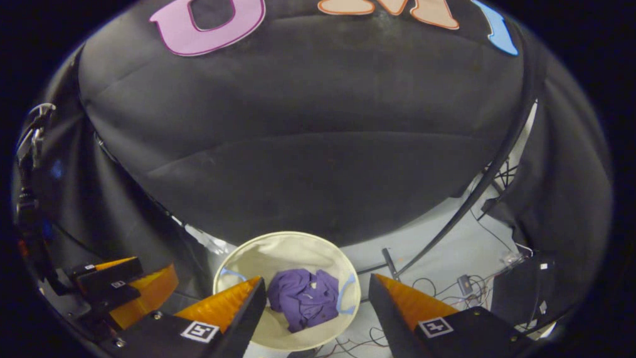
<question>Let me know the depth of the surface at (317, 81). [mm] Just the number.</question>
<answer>383</answer>
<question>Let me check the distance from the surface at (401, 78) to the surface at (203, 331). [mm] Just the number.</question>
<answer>525</answer>
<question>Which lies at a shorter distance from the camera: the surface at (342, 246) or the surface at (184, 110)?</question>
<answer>surface at (184, 110)</answer>
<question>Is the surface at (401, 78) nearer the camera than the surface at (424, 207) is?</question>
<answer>Yep</answer>
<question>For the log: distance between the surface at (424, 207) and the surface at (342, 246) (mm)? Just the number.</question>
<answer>432</answer>
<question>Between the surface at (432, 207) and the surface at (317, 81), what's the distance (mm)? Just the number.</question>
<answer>698</answer>
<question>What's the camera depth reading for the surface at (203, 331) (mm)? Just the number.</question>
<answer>57</answer>
